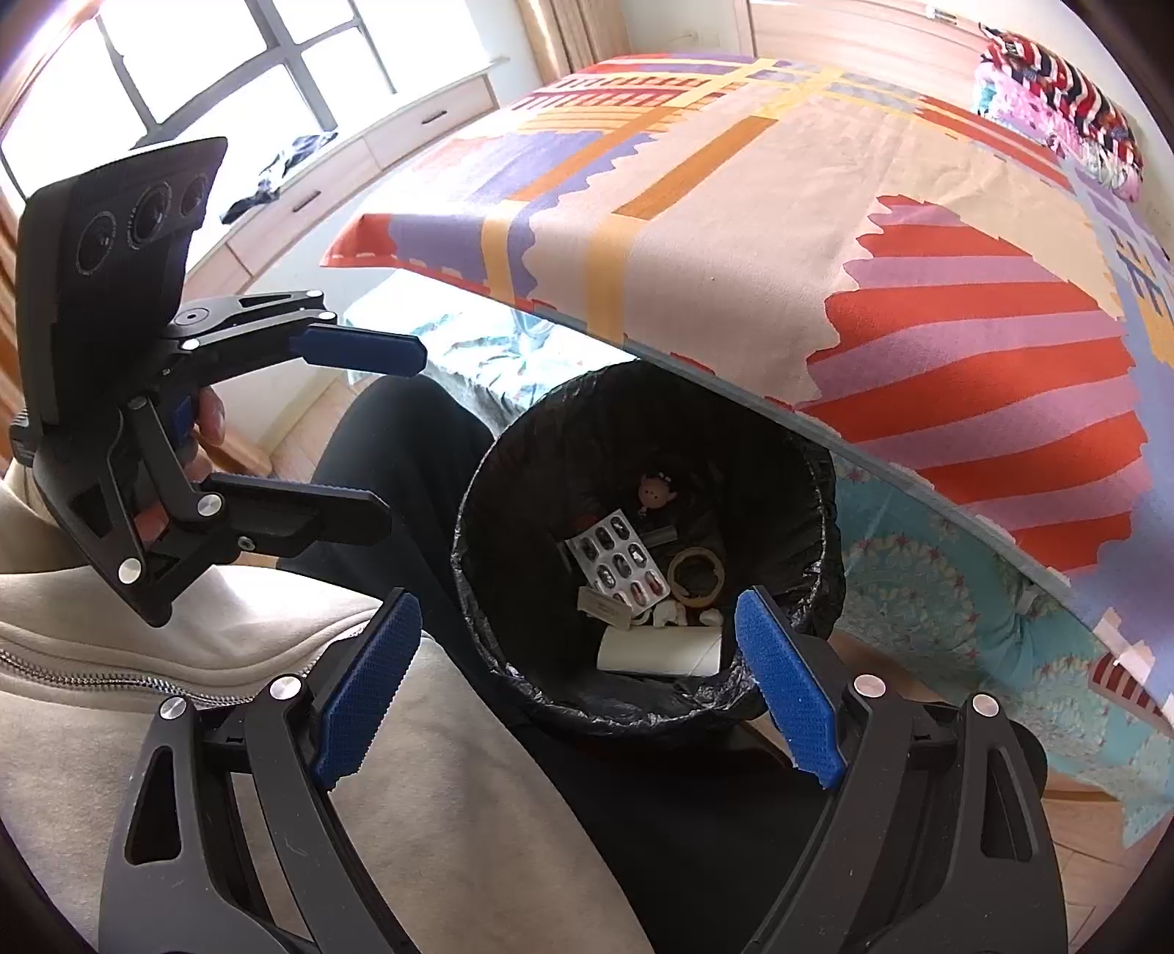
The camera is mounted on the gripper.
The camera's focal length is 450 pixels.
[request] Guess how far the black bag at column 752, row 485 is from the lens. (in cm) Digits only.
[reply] 30.9
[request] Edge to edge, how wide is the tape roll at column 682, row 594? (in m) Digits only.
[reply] 0.048
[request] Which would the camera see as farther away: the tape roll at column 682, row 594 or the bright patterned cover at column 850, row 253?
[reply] tape roll
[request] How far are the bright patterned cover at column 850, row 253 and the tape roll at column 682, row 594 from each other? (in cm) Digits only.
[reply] 28.3
